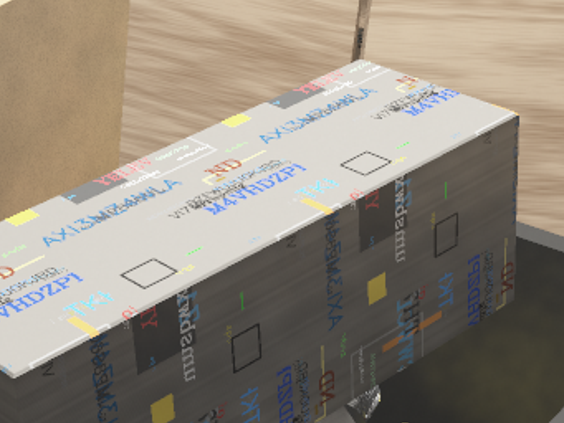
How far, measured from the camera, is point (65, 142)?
681mm

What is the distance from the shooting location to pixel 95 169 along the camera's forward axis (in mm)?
721

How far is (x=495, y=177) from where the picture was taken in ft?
1.613

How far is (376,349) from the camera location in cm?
47.7

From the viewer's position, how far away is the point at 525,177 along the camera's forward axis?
153.8cm

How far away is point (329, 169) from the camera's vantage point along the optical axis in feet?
1.514

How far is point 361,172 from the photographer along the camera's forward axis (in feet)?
1.505
